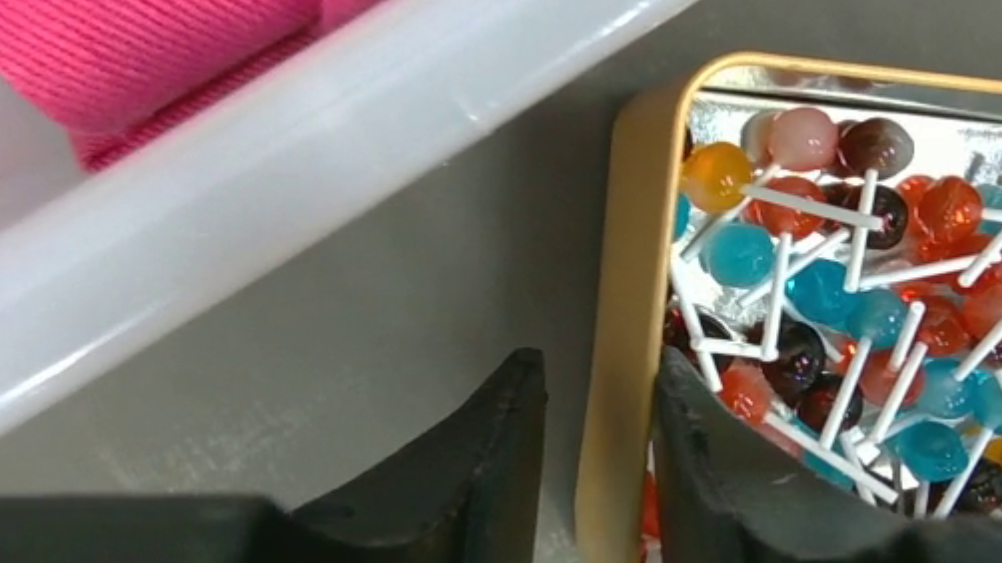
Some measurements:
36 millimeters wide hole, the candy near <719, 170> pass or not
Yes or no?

Yes

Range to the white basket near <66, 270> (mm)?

65

